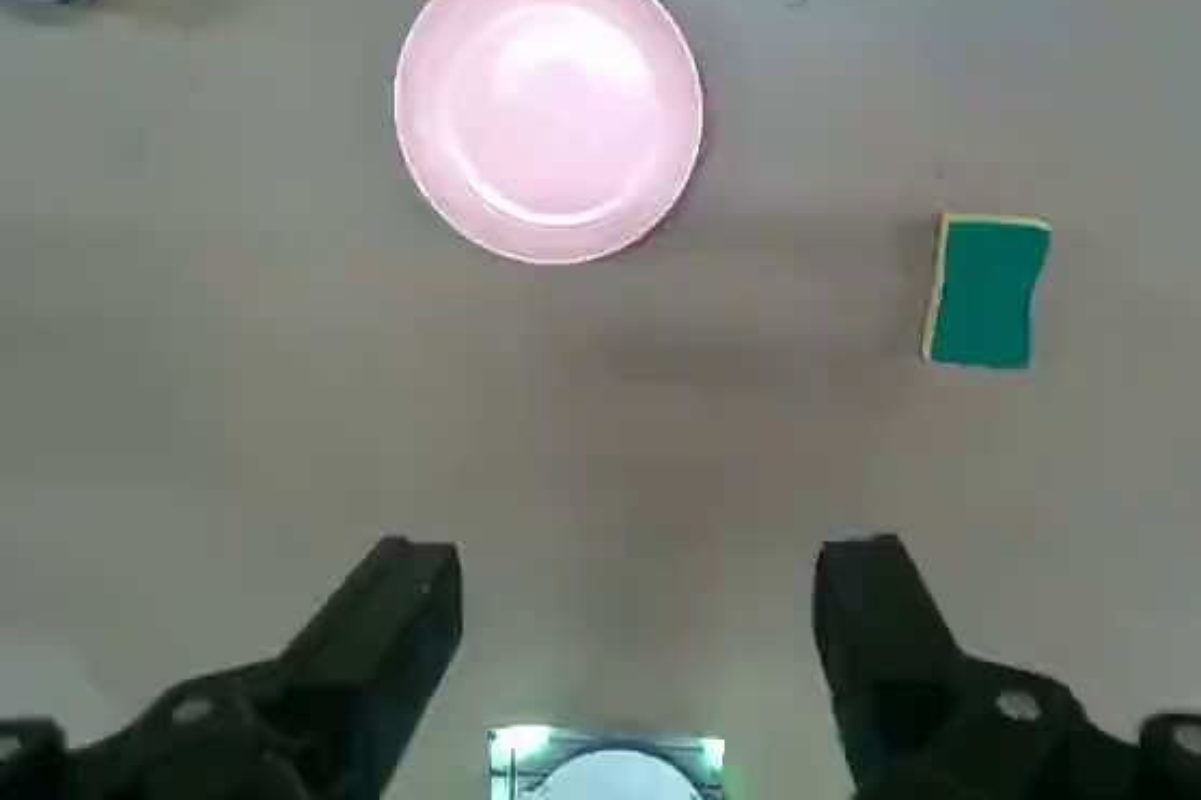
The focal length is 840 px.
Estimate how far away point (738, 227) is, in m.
0.576
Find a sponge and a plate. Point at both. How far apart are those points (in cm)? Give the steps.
Sponge: at (988, 292), depth: about 55.8 cm
Plate: at (548, 104), depth: about 55.2 cm
Gap in the image plane: about 31.9 cm
Depth gap = 55.8 - 55.2 = 0.6 cm
Straight-line distance = sqrt(gap in the image plane^2 + depth gap^2) = sqrt(31.9^2 + 0.6^2) = 31.9 cm
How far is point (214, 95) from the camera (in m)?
0.559
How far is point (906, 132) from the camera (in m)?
0.557
